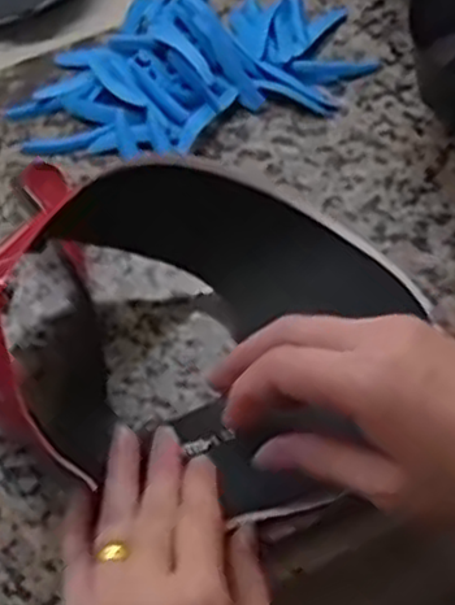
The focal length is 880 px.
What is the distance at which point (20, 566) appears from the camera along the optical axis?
38.8 cm

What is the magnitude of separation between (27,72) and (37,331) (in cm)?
19.0

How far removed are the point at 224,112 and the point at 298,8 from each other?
0.089m

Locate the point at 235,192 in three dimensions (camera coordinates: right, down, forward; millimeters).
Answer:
(4, -56, 449)

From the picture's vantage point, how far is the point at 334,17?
564 millimetres

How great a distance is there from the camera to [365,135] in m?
0.516

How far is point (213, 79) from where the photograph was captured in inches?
20.62

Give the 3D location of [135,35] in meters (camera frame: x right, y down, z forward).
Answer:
(-0.057, -0.166, 0.546)

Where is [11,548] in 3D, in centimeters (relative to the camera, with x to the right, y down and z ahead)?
(-9.9, 11.3, 39.2)

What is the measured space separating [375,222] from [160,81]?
153 mm

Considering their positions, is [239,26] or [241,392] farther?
[239,26]

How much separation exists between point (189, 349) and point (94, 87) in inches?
7.06

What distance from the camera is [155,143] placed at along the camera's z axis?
509 millimetres

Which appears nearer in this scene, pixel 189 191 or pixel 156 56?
pixel 189 191

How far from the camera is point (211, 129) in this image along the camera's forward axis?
521mm

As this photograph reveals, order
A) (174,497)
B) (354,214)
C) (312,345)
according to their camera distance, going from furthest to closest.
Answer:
1. (354,214)
2. (174,497)
3. (312,345)

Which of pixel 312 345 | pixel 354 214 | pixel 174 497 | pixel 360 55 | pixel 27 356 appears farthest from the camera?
pixel 360 55

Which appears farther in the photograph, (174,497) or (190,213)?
(190,213)

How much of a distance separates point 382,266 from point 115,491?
0.178 m

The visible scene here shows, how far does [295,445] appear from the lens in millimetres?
362

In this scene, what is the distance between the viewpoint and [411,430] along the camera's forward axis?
1.049 feet

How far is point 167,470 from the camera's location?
0.393 m

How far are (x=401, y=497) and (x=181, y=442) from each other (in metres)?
0.117
